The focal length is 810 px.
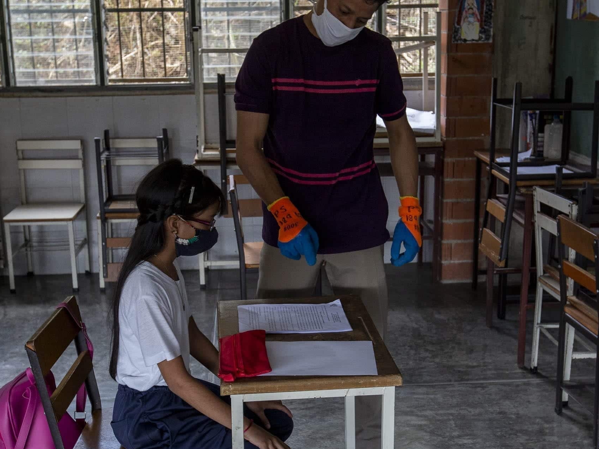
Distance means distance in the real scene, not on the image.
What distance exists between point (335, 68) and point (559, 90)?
249 cm

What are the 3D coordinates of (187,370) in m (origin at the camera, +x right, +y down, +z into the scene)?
(-0.26, 0.34, 1.91)

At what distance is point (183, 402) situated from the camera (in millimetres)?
1927

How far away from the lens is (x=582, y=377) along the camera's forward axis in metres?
3.40

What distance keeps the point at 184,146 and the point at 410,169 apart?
2739 mm

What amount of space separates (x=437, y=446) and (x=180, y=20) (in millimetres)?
3135

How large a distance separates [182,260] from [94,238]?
0.55 m

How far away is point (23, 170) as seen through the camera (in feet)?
16.1

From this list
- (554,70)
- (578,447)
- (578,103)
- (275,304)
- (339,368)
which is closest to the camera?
(339,368)

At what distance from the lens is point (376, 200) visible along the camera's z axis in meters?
2.36

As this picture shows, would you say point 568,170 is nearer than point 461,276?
Yes

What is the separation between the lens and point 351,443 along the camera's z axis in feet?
7.41

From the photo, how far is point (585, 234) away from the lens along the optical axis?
2.57 m

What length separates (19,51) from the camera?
4911 millimetres

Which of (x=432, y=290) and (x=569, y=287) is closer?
(x=569, y=287)

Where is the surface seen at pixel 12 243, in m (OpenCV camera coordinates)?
(-1.75, 0.12, 5.06)

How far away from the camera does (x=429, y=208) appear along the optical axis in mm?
5144

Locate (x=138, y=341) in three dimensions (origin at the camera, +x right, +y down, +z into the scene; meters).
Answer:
(-0.36, 0.26, 1.85)

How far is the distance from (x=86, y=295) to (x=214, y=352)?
2.68m

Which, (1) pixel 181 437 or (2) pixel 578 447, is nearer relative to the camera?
(1) pixel 181 437

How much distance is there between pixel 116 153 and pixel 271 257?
2808mm

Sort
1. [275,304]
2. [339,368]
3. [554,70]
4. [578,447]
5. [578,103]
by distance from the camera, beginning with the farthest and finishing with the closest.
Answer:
1. [554,70]
2. [578,103]
3. [578,447]
4. [275,304]
5. [339,368]

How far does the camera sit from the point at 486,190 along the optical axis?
4.61 metres
